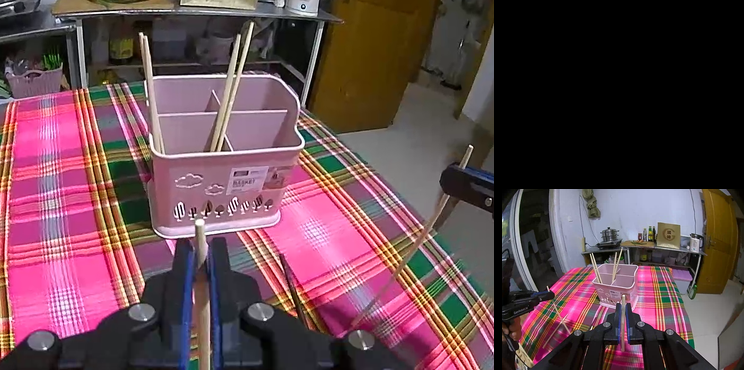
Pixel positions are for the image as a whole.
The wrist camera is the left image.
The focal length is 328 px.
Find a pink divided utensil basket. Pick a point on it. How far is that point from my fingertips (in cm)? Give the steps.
Where the fingertips would meet: at (198, 248), depth ~ 13.1 cm
Pink divided utensil basket: at (221, 170), depth ~ 29.6 cm
Ahead = object depth - fingertip depth = 29.6 - 13.1 = 16.5 cm
Right of the fingertips ~ 2.0 cm
Down from the fingertips ~ -2.8 cm
Distance = sqrt(ahead**2 + right**2 + down**2) = sqrt(16.5**2 + 2.0**2 + (-2.8)**2) = 16.9 cm
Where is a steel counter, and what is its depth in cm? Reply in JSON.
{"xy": [203, 11], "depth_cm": 108.5}
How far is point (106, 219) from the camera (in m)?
0.350
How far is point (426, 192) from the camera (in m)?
1.495
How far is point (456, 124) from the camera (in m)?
2.254
